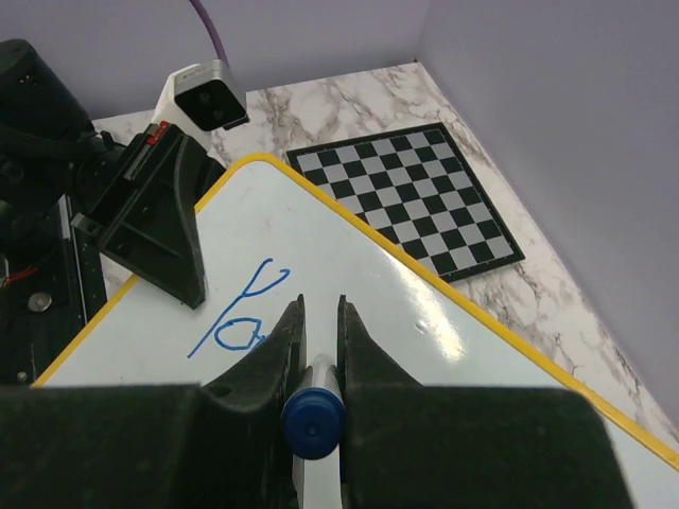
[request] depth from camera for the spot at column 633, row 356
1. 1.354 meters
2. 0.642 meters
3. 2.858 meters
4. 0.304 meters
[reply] 2.
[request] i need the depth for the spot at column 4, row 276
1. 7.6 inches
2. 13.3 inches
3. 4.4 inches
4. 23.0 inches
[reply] 4.
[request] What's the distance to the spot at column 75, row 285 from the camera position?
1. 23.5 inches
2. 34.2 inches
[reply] 1.
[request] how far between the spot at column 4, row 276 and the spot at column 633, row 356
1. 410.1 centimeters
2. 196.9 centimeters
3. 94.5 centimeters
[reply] 3.
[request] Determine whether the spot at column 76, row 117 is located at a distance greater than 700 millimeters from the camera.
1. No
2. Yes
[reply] 1.
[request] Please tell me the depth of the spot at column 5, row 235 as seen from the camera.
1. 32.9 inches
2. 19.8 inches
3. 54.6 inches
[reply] 2.
